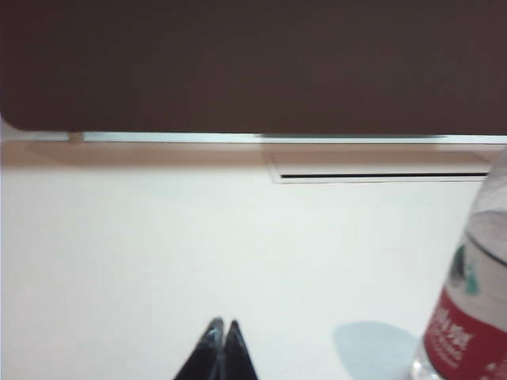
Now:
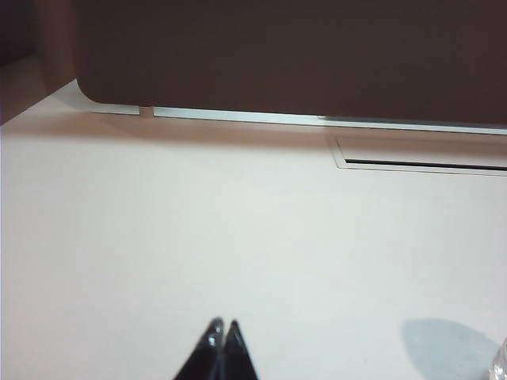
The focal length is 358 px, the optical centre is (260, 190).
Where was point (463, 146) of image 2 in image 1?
[387, 155]
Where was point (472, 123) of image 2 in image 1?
[394, 134]
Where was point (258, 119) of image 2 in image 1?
[195, 140]
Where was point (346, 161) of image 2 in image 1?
[282, 176]
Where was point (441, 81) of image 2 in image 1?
[363, 98]
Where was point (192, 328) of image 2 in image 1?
[124, 360]
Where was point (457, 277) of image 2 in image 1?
[383, 279]
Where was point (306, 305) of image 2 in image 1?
[242, 323]
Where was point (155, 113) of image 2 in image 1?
[85, 138]
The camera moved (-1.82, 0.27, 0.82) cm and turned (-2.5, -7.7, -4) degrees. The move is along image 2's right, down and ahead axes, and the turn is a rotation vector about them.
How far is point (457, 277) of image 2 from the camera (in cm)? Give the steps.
Same point in image 1: (383, 279)
Lens distortion: small
Without the rotation = (383, 279) rotated by (2.5, 7.7, 4) degrees = (432, 278)
Shift in x = 432 - 457 = -25 px
Pixels from centre = 432 - 260 = 172 px
Depth = (focal length * move right - pixels from centre * move ahead) / shift = (358 * (-1.82) - 172 * 0.82) / (-25) = (-651.56 - 141.04) / (-25) = -792.6 / (-25) = 31.7 cm
